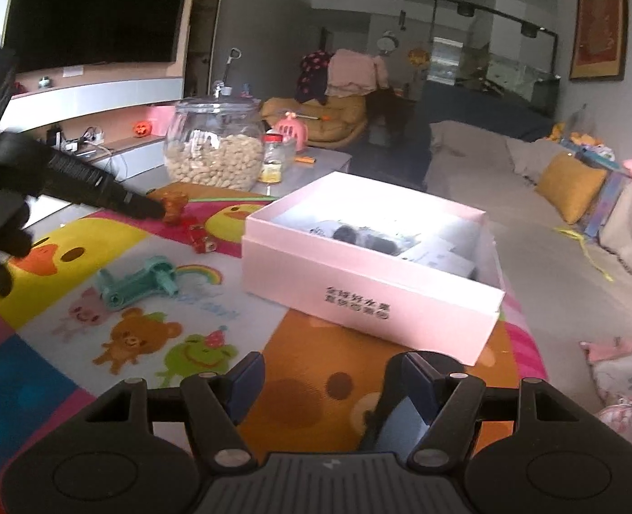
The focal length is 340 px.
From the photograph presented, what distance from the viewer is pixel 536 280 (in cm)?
54.2

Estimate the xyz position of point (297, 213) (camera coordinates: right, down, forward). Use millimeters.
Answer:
(-18, -43, 336)

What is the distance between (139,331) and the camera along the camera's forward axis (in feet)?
0.739

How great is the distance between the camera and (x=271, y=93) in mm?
4005

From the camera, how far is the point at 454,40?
205.1 centimetres

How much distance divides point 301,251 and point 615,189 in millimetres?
1252

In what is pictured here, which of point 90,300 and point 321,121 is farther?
point 321,121

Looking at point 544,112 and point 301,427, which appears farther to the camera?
point 544,112

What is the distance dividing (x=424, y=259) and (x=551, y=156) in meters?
1.719

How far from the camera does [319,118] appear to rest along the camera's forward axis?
2166 millimetres

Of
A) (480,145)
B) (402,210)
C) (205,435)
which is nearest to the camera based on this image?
(205,435)

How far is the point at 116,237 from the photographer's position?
341mm

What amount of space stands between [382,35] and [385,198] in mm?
4324

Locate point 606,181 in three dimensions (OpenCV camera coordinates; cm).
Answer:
(104.8, -30.0, 87.2)

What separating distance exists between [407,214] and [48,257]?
1.380 ft

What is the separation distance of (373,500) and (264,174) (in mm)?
962

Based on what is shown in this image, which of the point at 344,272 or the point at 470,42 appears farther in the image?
the point at 470,42

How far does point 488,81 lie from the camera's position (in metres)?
2.029

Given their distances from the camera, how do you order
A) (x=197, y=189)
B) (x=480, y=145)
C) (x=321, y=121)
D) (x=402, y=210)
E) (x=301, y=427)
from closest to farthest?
(x=301, y=427)
(x=402, y=210)
(x=197, y=189)
(x=480, y=145)
(x=321, y=121)

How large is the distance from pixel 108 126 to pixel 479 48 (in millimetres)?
2873

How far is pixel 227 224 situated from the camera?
404 mm

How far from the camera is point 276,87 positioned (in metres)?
4.029

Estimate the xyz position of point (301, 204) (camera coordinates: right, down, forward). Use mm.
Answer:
(-15, -54, 341)
